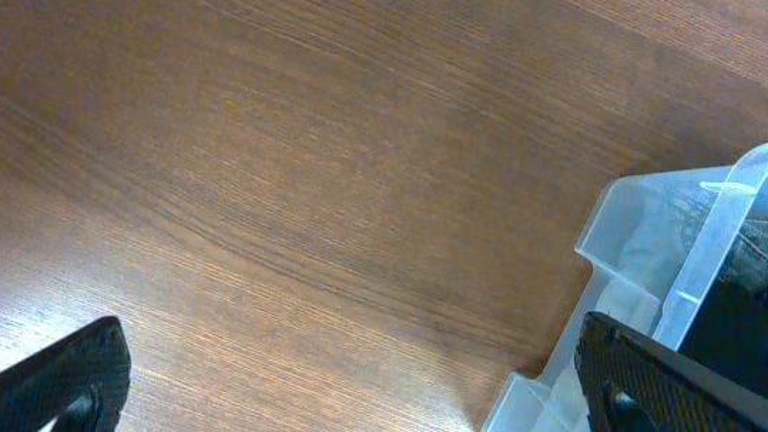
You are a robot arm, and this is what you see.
1. Tell me the sideways distance I'd have to cover to line up with the container located at (670,217).
19.1 centimetres to the right
2. how far in front of the tool tip is the container located at (670,217), along the approach
approx. 16.9 centimetres
